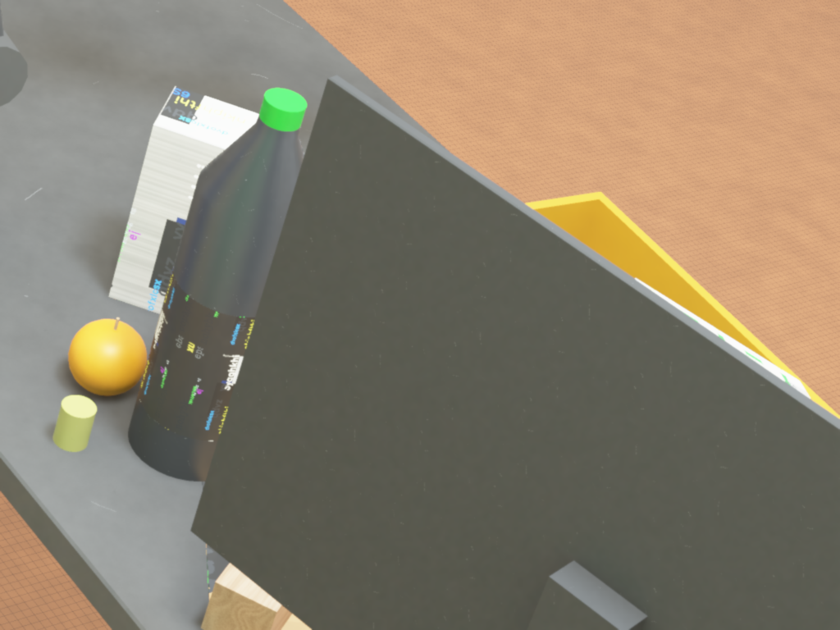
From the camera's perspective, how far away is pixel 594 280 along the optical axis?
1347mm

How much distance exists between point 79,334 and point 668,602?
2.096 feet

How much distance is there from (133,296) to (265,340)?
47.9cm

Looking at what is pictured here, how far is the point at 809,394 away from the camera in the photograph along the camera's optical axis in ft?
6.040

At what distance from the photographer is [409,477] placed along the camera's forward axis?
147.9cm

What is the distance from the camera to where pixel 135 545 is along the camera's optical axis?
5.736ft

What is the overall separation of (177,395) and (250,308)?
0.096 m

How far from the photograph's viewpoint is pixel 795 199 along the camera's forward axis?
4269 millimetres

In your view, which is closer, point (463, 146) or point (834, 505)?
point (834, 505)

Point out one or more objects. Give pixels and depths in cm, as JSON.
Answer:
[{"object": "bottle", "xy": [216, 291], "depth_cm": 172.8}]

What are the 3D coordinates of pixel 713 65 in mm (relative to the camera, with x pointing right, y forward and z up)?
(554, 4609, 471)

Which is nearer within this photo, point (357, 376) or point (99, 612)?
point (357, 376)

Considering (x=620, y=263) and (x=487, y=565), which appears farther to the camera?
(x=620, y=263)

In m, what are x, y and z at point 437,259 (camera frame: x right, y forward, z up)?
(0.010, 1.414, 0.032)

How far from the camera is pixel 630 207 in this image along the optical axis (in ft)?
13.389

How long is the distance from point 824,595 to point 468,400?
0.800 feet

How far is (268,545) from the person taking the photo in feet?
5.168

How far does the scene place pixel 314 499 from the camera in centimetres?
153.6
